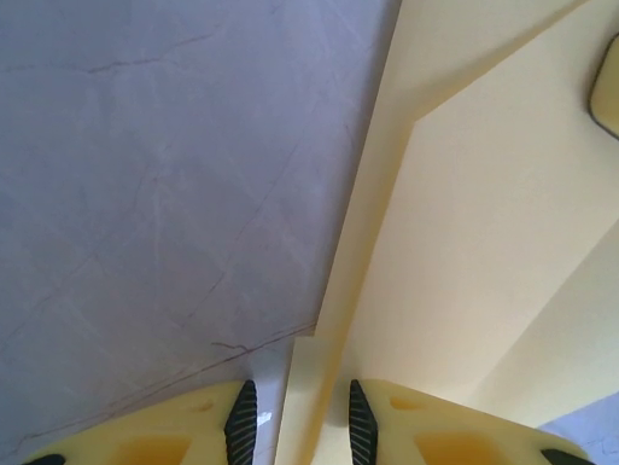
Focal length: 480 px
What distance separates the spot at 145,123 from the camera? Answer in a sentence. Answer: The camera is separated from the spot at 145,123 by 6.4 cm.
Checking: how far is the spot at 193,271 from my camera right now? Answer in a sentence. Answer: The spot at 193,271 appears at a camera distance of 7.6 cm.
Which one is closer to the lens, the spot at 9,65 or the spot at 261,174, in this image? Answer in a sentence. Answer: Comparing the spot at 9,65 with the spot at 261,174, the nearer to the camera is the spot at 9,65.
